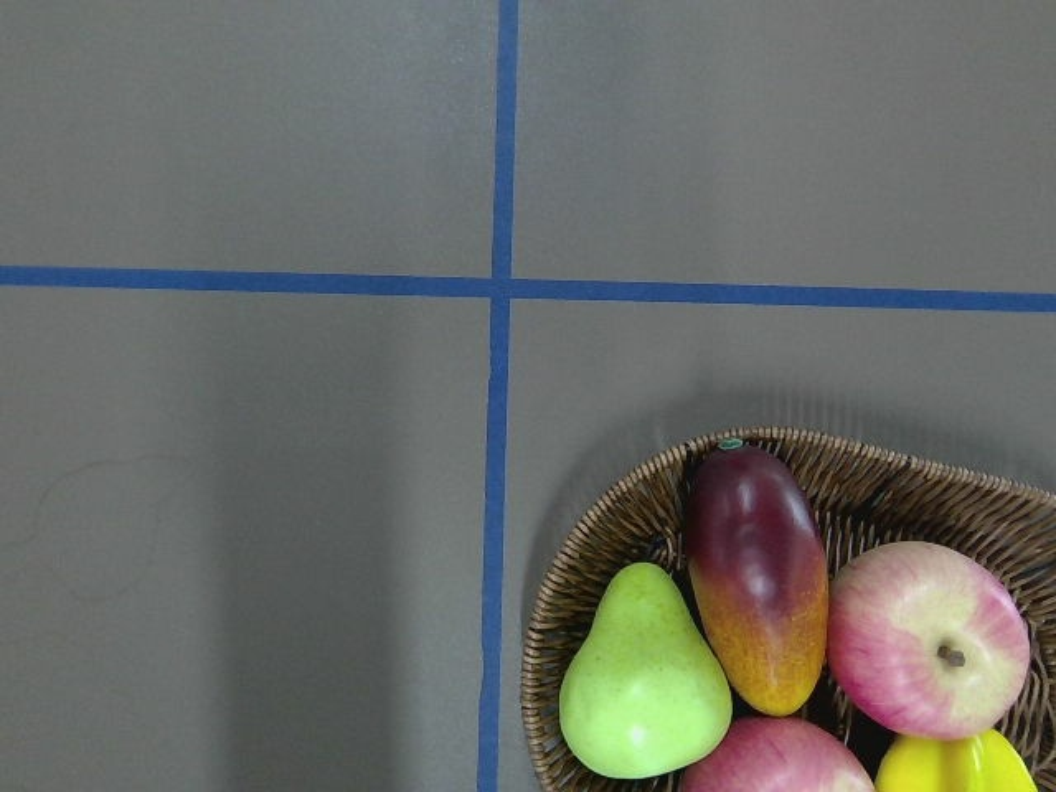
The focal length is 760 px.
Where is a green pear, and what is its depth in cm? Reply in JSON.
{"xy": [644, 685], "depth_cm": 31.9}
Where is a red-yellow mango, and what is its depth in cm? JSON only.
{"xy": [756, 578], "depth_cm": 31.6}
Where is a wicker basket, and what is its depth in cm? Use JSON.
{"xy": [604, 543], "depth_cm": 36.4}
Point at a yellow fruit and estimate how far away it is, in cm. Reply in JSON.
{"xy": [964, 766], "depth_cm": 31.6}
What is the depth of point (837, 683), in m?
0.37
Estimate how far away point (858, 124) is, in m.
0.40
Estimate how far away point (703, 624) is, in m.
0.34
